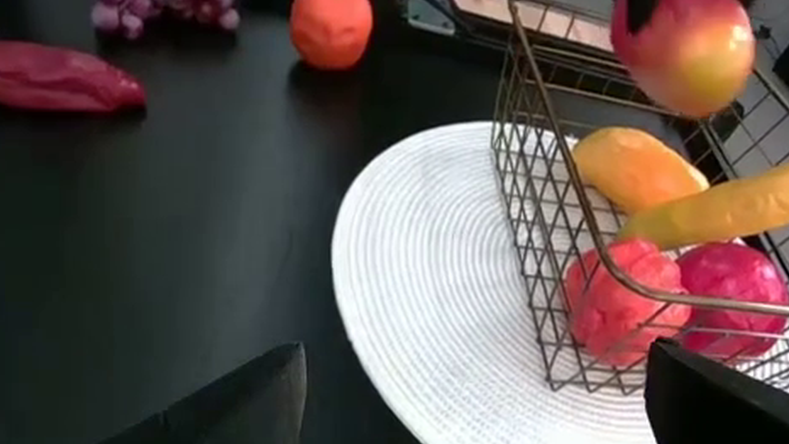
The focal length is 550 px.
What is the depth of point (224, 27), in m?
0.486
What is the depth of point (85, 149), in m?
0.364
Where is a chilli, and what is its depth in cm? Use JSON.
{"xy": [22, 75], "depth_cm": 35.5}
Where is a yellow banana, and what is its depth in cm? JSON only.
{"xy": [761, 197], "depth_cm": 34.0}
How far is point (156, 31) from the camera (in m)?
0.470
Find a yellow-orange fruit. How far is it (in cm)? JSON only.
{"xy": [632, 163], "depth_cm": 44.4}
